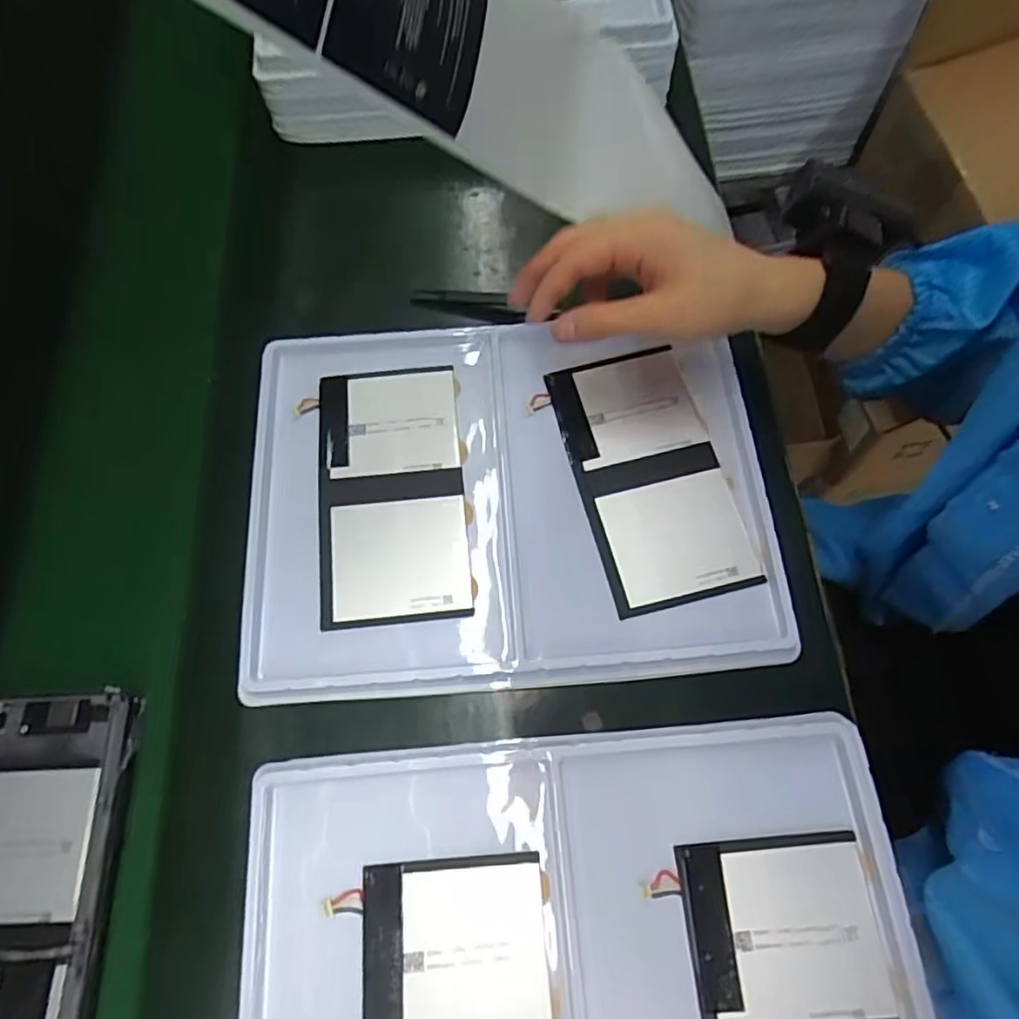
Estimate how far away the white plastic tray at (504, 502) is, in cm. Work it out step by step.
Edges: (246, 538), (770, 502)
True size ≈ 33.4 cm
Size in the image = √((770 - 246)² + (538 - 502)²) = 525 px
Focal length ≈ 640 px
Distance from the camera = focal length · true size / size in the image = 640 · 33.4 / 525 = 40.7 cm
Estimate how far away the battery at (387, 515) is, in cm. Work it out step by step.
Edges: (377, 371), (399, 623)
True size ≈ 16.2 cm
Size in the image = √((399 - 377)² + (623 - 371)²) = 253 px
Distance from the camera = focal length · true size / size in the image = 640 · 16.2 / 253 = 41.0 cm
